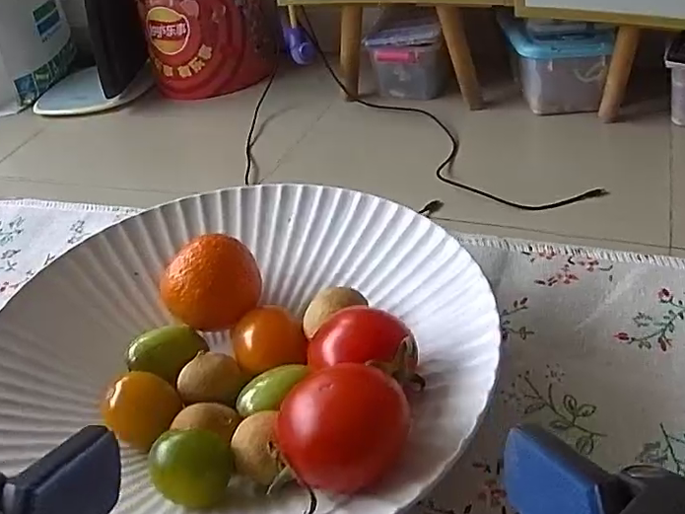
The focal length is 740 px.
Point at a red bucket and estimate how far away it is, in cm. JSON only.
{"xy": [200, 11], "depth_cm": 126.5}
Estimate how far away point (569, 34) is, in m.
1.06
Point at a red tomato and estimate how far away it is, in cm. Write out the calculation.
Position in the image: (343, 424)
Edges: (290, 467), (398, 386)
Size in pixels = sqrt((398 - 290)^2 + (467 - 386)^2) = 135 px
Actual size ≈ 3.9 cm
Depth = focal length * actual size / size in pixels = 740 * 3.9 / 135 = 21.4 cm
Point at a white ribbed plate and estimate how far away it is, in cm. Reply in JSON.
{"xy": [35, 376], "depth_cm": 28.4}
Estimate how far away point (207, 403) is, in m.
0.26
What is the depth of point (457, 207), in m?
0.96
